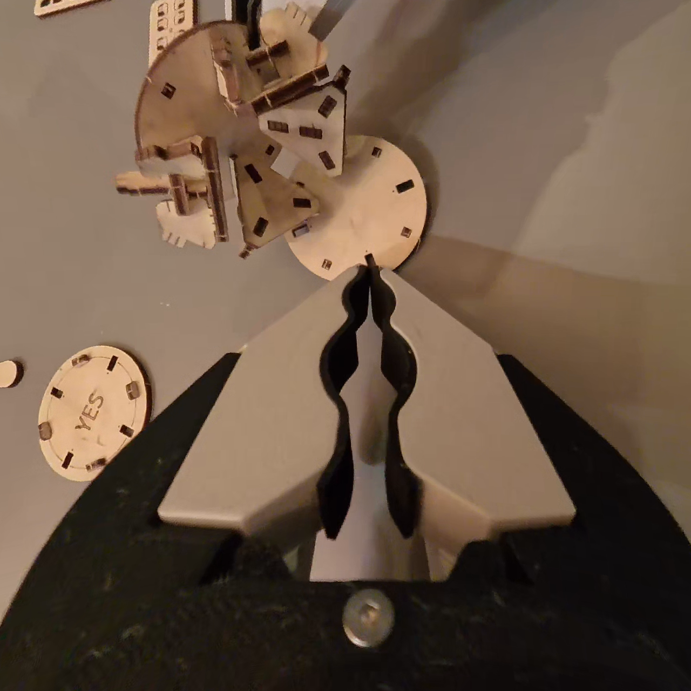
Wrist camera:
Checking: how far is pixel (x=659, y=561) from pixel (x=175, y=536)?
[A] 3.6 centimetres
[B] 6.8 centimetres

B

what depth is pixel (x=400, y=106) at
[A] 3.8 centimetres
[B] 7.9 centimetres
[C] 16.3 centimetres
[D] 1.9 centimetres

C

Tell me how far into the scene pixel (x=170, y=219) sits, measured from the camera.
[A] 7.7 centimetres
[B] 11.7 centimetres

B

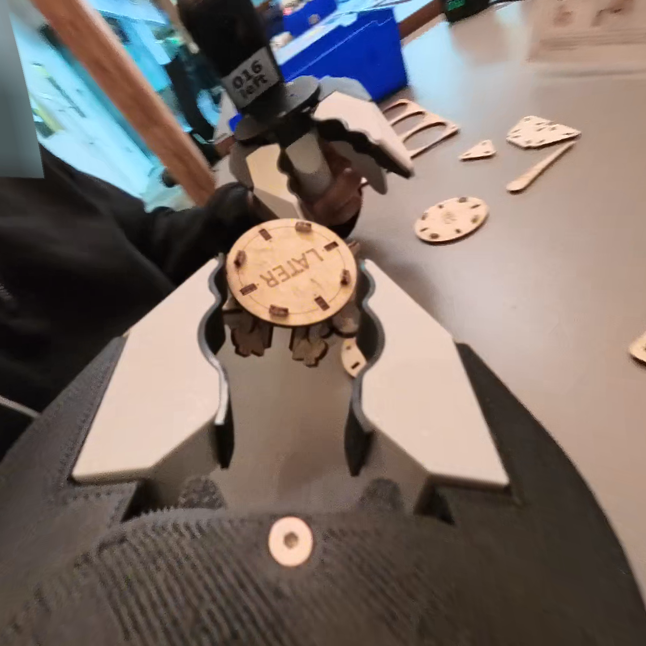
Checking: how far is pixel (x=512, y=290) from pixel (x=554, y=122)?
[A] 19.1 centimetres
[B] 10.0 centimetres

A

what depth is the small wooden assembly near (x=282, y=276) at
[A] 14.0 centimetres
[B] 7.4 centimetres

A

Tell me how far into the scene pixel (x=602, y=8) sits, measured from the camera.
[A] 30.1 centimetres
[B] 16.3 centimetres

A

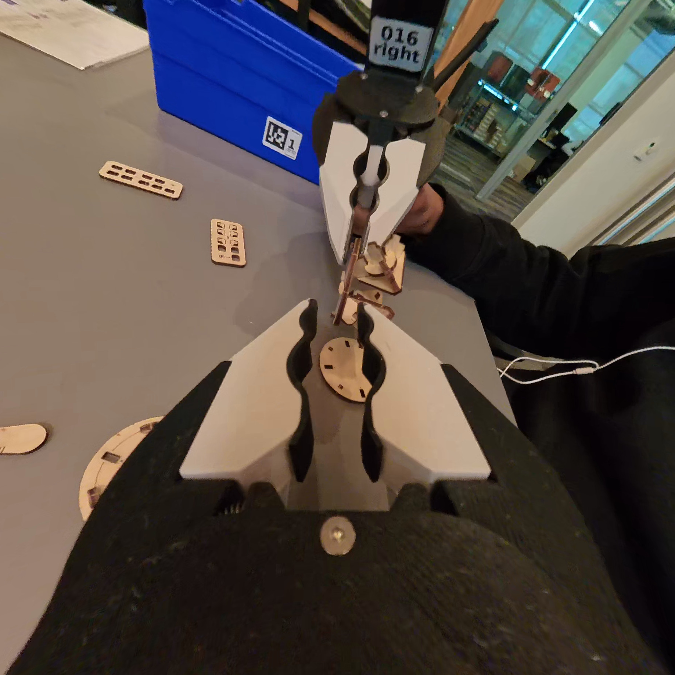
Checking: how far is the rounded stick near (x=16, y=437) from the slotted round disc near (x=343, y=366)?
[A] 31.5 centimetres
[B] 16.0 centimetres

B

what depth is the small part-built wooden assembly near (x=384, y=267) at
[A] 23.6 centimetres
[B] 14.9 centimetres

B

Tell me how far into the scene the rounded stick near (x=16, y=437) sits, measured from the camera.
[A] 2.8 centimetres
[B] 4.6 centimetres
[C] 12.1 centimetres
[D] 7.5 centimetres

C

